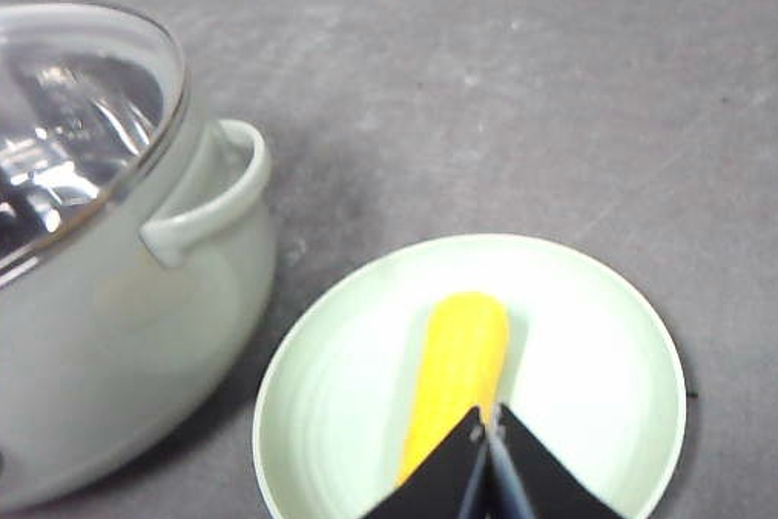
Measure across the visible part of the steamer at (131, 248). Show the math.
Real size ≈ 22.7 cm
Edges: (131, 11), (131, 459)
Apparent size = 459 - 11 = 448 px
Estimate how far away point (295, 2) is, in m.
0.657
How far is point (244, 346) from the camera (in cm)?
35.8
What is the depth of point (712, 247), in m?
0.403
